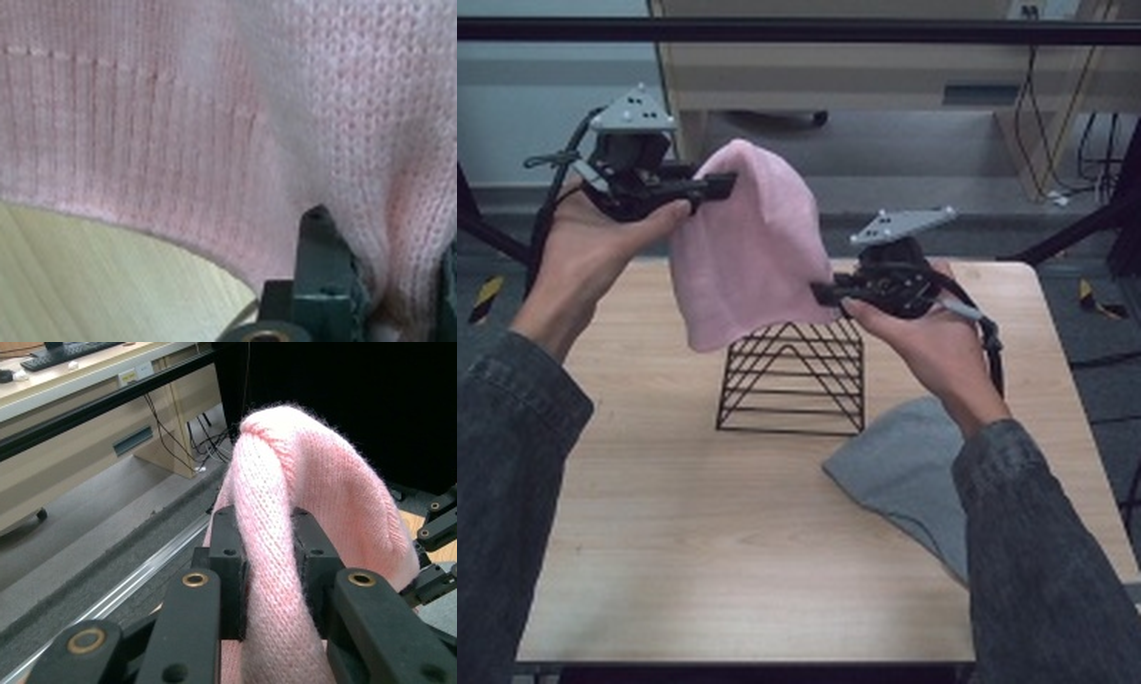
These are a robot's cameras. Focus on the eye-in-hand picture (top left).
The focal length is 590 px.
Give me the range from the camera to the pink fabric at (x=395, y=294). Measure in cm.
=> About 9.0 cm
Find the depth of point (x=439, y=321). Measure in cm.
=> About 8.6 cm
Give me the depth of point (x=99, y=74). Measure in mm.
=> About 147 mm
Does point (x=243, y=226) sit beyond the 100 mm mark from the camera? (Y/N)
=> Y
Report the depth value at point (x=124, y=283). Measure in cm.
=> About 38.5 cm
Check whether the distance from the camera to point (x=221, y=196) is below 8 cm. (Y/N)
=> N
